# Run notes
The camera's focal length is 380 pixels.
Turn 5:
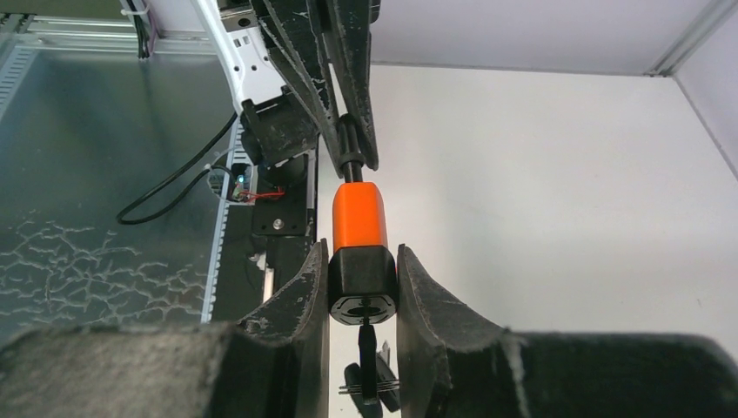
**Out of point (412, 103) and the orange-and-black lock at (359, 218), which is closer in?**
orange-and-black lock at (359, 218)

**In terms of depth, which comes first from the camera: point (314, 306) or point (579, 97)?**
point (314, 306)

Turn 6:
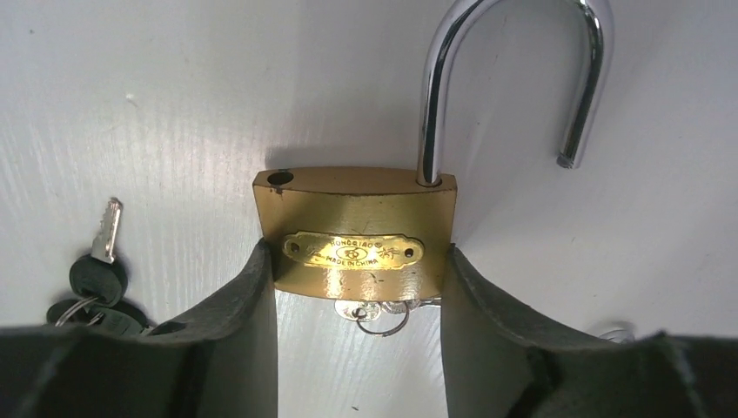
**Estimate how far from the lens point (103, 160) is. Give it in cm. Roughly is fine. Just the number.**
13

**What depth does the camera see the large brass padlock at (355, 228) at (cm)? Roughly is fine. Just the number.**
12

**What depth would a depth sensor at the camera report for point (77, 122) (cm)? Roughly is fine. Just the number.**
12

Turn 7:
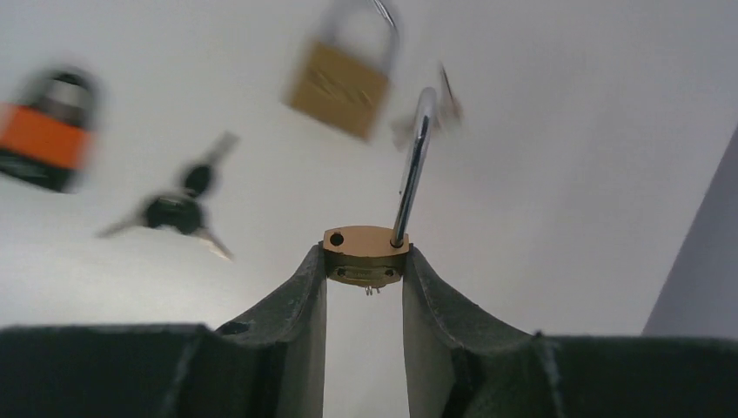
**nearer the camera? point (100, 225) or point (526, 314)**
point (100, 225)

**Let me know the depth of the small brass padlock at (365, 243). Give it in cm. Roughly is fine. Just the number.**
13

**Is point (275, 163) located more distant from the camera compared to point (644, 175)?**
no

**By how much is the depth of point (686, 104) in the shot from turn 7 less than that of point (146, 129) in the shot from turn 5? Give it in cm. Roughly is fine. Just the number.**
18

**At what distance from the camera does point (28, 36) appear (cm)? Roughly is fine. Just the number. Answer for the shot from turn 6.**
11

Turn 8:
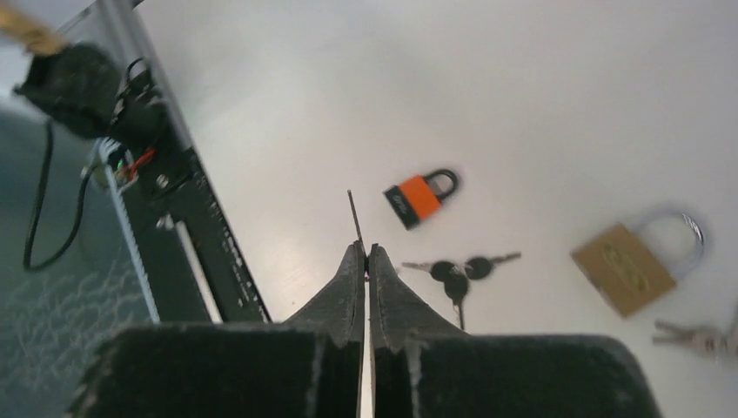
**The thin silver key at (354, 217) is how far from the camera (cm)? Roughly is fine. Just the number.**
41

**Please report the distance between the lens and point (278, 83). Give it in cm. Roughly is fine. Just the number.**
48

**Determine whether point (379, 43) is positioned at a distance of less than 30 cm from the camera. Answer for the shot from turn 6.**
yes

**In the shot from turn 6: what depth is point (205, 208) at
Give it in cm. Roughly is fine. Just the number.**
14

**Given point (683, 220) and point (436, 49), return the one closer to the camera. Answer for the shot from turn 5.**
point (683, 220)

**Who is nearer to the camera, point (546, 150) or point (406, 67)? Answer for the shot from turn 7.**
point (406, 67)

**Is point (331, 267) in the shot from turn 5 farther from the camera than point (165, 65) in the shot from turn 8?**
no

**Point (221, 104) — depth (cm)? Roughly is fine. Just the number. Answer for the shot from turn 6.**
12

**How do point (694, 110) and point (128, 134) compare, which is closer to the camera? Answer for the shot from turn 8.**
point (694, 110)

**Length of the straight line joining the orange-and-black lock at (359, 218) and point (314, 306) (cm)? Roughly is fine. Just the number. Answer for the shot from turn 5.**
4

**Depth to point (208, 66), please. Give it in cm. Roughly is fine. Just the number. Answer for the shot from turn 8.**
52

